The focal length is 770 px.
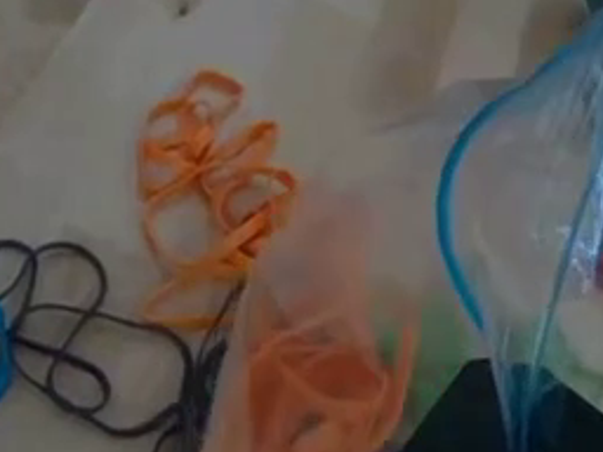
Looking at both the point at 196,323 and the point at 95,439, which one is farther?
the point at 196,323

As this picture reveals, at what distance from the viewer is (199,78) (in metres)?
0.386

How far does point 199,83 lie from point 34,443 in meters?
0.181

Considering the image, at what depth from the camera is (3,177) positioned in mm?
336

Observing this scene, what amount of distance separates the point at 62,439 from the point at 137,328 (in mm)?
51

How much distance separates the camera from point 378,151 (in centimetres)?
39.4

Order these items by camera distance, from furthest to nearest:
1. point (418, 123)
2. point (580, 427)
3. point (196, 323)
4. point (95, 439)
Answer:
point (418, 123) > point (196, 323) > point (95, 439) > point (580, 427)

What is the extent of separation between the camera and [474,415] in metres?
0.081

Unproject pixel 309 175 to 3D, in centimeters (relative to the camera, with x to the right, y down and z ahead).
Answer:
(0.6, -2.4, 37.9)

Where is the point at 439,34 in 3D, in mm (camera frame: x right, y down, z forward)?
(83, -113, 451)

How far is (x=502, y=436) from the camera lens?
7.6 centimetres

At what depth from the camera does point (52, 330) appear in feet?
1.025

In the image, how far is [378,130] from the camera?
40.5 cm

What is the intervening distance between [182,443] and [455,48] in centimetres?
27.6

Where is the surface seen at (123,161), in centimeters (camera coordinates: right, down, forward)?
(-7.6, -2.8, 35.5)

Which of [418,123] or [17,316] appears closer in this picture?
[17,316]

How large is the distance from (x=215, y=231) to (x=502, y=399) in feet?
0.897

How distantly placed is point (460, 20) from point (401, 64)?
6.1cm

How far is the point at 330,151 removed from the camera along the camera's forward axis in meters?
0.390

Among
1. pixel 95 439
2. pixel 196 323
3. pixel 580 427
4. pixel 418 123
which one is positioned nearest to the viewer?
pixel 580 427

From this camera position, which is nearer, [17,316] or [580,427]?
[580,427]

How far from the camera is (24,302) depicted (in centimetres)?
31.4

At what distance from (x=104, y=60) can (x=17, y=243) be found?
0.101 metres
